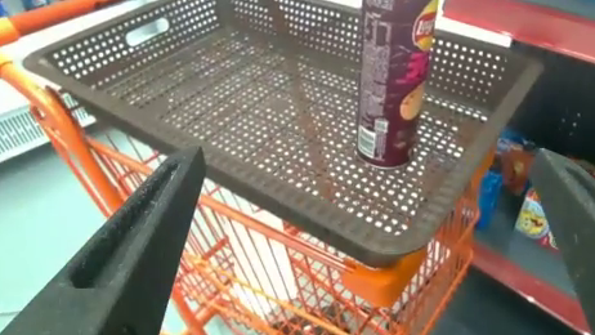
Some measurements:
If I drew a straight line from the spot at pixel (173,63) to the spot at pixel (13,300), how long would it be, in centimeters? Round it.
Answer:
Close to 106 centimeters.
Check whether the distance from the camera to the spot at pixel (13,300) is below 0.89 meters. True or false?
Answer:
false
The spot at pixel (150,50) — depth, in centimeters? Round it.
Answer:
Roughly 66 centimeters from the viewpoint.
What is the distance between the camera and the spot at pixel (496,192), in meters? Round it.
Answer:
The spot at pixel (496,192) sits about 0.74 meters away.
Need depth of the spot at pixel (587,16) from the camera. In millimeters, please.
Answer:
The spot at pixel (587,16) sits about 447 millimeters away.
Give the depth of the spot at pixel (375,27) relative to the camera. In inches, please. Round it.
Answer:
It's about 15 inches away.
